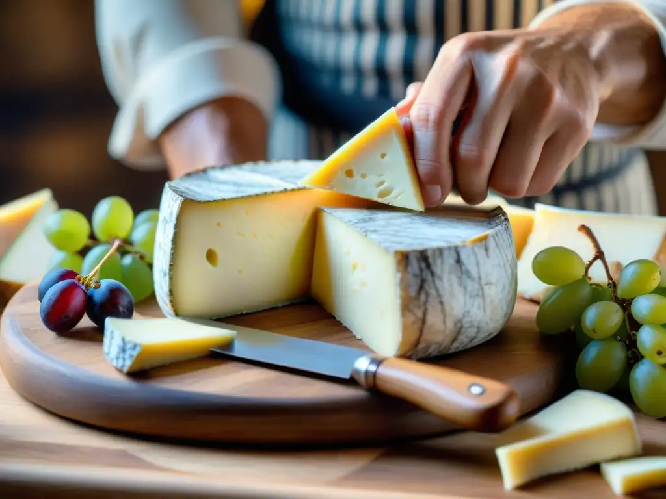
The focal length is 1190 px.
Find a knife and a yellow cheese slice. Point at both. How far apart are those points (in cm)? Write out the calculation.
Knife: pixel (384, 377), depth: about 51.1 cm
Yellow cheese slice: pixel (568, 438), depth: about 48.5 cm
Difference across the image: about 7.7 cm
Depth difference = 51.1 - 48.5 = 2.6 cm
Total distance = sqrt(difference across the image^2 + depth difference^2) = sqrt(7.7^2 + 2.6^2) = 8.1 cm
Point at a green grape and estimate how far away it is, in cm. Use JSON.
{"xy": [563, 307], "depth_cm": 56.2}
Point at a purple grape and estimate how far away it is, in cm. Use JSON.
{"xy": [63, 306], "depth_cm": 57.5}
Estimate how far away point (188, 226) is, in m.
0.603
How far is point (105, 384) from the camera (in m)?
0.529
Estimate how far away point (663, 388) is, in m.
0.515
